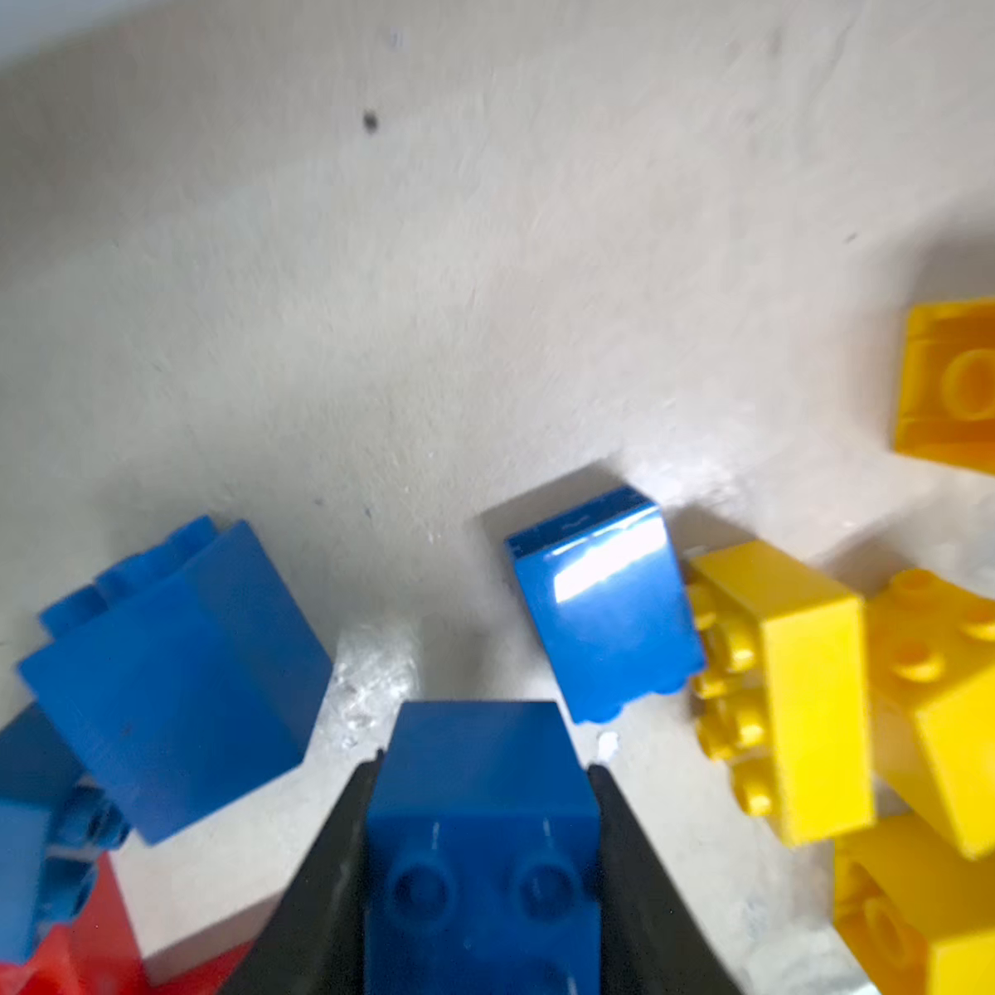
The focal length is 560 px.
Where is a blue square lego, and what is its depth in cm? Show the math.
Location: (177, 678)
Opposite edges: (114, 566), (251, 790)
Size in pixels = √((251 − 114)² + (790 − 566)²) = 263 px
True size ≈ 4.7 cm
Depth = focal length × true size / size in pixels = 560 × 4.7 / 263 = 10.0 cm
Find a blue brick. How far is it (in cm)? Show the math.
Location: (480, 914)
Opposite edges: (366, 848), (599, 848)
Size in pixels = 599 − 366 = 233 px
True size ≈ 3.1 cm
Depth = focal length × true size / size in pixels = 560 × 3.1 / 233 = 7.5 cm
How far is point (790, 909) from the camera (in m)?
0.162
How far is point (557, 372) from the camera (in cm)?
12.7
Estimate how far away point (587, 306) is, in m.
0.124
